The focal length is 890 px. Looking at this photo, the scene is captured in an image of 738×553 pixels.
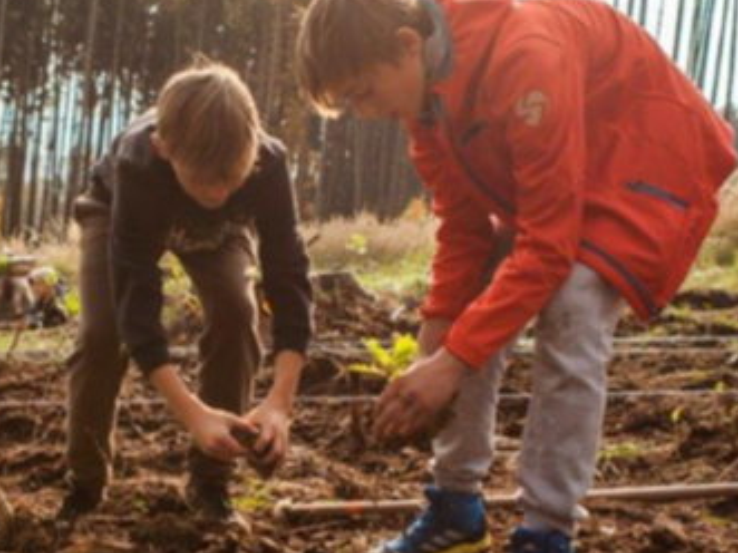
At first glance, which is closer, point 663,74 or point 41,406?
point 663,74

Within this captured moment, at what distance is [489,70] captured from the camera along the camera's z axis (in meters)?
2.29

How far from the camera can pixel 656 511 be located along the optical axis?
10.0 feet

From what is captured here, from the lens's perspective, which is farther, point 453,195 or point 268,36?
point 268,36

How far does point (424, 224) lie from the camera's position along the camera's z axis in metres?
15.3

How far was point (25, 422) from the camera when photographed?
4.08 metres

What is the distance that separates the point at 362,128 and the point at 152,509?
3074 cm

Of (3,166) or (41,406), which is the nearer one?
(41,406)

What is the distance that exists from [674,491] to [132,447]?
212cm

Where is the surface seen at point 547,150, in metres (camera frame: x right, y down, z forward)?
(0.39, -0.28, 2.18)

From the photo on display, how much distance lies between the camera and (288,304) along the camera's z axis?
2.74m

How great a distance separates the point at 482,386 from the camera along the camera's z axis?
2692 mm

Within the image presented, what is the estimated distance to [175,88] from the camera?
2.38 m

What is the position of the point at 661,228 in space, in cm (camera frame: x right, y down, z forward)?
(68, -11, 233)

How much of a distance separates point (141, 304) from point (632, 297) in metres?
1.29

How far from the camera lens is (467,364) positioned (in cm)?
212

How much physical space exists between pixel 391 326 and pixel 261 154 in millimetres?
3937

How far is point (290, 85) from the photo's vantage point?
34345mm

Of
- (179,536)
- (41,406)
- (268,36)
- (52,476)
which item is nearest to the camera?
(179,536)

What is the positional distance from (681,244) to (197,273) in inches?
55.2

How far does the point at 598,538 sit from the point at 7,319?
24.5 ft

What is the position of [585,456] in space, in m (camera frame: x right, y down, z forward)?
(0.51, 0.44, 2.29)

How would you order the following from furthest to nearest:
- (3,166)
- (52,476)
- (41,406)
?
1. (3,166)
2. (41,406)
3. (52,476)
